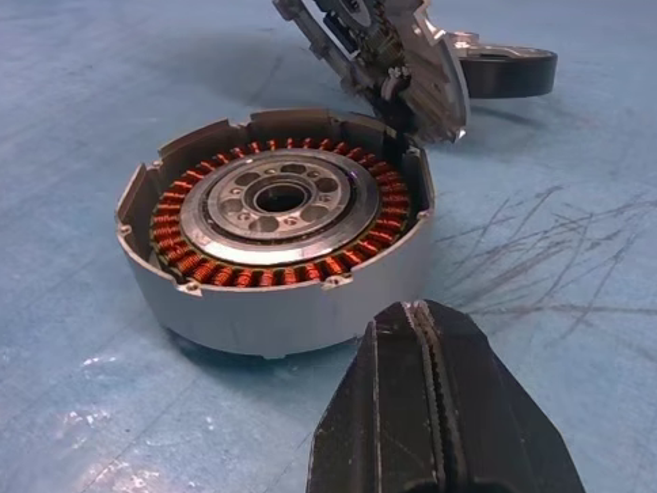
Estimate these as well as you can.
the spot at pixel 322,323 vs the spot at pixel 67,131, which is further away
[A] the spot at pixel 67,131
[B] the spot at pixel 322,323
A
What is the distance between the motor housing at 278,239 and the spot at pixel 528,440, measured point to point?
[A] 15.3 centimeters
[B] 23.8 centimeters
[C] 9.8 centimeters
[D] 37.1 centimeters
C
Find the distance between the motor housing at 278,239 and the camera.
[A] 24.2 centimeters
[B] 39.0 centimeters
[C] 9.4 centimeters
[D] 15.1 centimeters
D
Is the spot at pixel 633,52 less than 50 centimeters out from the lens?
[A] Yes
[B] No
A
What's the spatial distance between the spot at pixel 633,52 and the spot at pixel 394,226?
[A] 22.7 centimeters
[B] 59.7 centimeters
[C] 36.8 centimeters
A
